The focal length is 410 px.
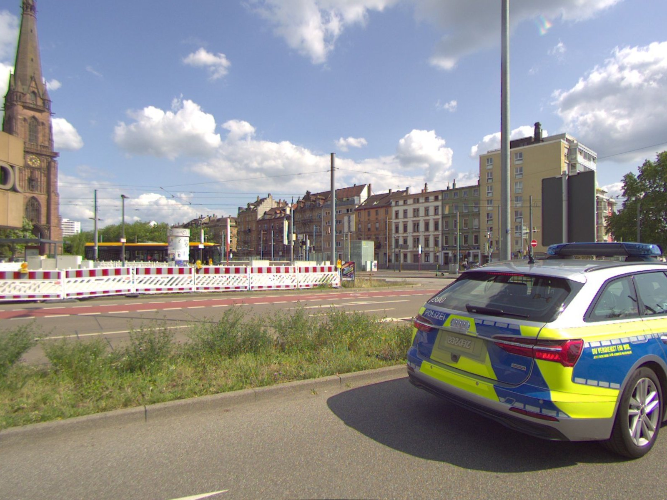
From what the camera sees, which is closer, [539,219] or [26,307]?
[539,219]

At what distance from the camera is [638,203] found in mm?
70193

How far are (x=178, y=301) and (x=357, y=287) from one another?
815 cm

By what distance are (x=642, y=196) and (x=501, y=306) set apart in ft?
282

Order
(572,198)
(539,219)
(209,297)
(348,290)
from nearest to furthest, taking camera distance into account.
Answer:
1. (572,198)
2. (539,219)
3. (209,297)
4. (348,290)

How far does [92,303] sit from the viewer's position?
12358 millimetres

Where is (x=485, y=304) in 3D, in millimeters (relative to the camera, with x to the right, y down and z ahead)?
(1314, 457, 3529)

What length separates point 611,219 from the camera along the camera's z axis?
237 ft

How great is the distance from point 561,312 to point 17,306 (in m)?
13.7

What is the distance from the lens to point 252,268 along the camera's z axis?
1713 centimetres

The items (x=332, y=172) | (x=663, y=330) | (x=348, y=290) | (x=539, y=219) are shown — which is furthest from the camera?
(x=332, y=172)

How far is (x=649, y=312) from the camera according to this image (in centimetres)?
354

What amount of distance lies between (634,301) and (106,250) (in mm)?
42502

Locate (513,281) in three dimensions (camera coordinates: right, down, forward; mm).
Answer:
(1561, 265, 3540)

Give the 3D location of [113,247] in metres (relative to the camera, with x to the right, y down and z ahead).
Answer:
(-21.05, -0.24, 39.44)

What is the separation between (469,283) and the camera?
4160 millimetres

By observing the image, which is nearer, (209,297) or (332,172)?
(209,297)

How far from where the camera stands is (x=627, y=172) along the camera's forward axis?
74.5 metres

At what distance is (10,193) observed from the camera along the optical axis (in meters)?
21.8

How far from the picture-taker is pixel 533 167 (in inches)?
3027

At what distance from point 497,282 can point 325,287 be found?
14.5 metres

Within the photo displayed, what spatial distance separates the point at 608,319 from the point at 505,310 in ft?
2.35
